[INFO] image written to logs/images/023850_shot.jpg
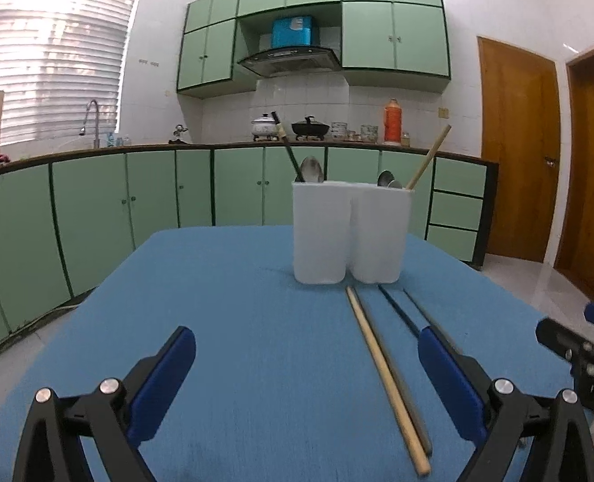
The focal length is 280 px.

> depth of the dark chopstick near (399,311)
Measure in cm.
About 26.6 centimetres.
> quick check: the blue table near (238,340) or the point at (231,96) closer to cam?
The closer one is the blue table near (238,340).
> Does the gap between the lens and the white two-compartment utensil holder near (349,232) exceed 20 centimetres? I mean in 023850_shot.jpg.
Yes.
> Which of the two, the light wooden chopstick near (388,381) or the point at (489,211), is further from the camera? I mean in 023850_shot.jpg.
The point at (489,211) lies farther out.
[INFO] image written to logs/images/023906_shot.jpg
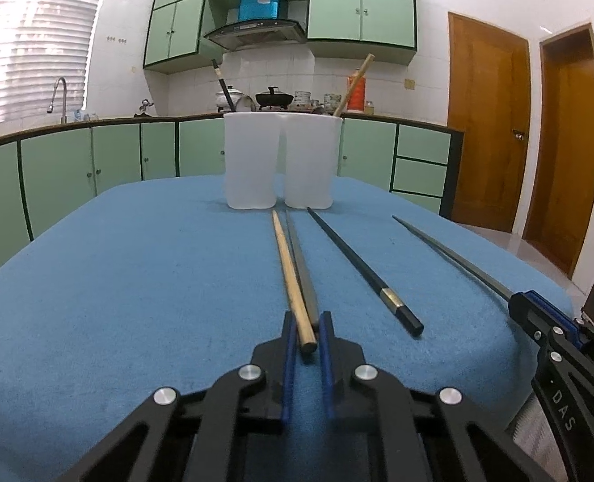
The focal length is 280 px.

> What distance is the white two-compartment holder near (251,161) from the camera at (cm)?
Maybe 32.7 centimetres.
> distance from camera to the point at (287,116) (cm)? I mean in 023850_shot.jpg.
Looks like 235.0 centimetres.
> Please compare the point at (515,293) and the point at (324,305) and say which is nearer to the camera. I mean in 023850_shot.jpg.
The point at (324,305) sits closer.
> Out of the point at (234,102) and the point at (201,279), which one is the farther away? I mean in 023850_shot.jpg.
Looks like the point at (234,102).
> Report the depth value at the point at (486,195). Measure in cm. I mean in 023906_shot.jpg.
Estimated at 208.9 centimetres.
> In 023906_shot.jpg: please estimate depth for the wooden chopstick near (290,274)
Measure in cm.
Roughly 17.1 centimetres.
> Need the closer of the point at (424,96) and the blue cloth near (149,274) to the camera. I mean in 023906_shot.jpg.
Pretty sure it's the blue cloth near (149,274).
